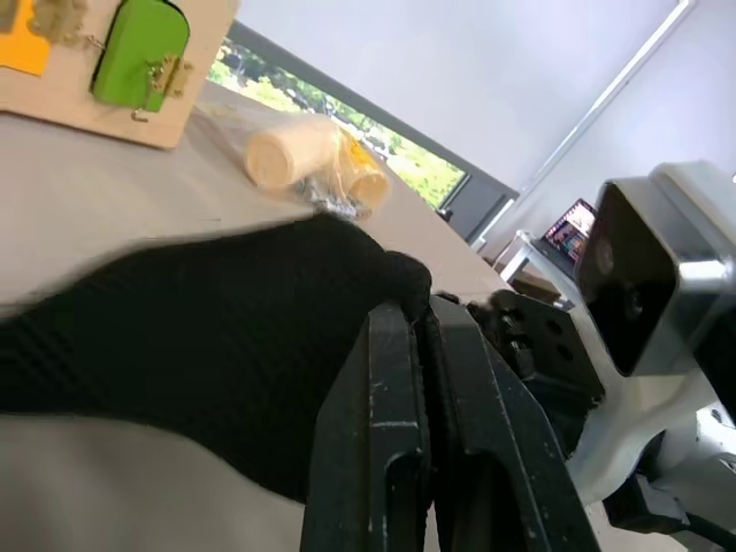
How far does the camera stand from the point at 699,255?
9.0cm

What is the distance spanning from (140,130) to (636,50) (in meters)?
1.38

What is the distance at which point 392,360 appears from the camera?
7.0 cm

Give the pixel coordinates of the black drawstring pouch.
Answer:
(197,334)

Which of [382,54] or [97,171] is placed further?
[382,54]

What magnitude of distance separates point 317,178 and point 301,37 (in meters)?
0.42

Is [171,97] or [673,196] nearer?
[673,196]

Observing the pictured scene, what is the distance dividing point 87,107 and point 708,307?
0.32 m

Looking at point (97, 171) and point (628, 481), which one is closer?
point (628, 481)

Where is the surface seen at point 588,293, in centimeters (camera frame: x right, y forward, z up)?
(5.8, 12.1, -0.4)

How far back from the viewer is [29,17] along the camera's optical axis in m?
0.23

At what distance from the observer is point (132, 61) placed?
0.27 m

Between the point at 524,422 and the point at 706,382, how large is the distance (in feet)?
0.24

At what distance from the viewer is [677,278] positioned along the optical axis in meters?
0.09

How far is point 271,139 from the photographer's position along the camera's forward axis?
36.5 centimetres

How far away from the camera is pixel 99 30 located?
249 millimetres

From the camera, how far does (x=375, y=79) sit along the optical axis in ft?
2.83

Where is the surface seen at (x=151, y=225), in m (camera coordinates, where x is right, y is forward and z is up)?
(-0.125, 0.260, 0.030)
